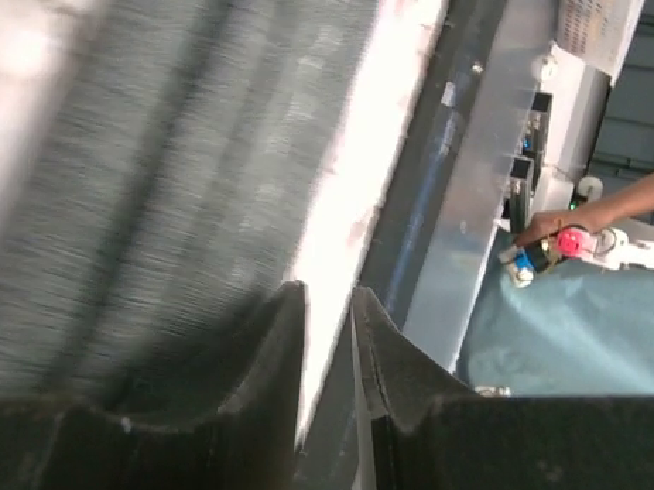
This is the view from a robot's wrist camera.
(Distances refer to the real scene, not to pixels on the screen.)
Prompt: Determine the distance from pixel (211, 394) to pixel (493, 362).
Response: 38.2 inches

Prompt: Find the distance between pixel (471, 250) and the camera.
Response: 25.4 inches

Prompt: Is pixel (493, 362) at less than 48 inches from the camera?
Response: Yes

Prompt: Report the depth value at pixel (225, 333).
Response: 5.6 inches

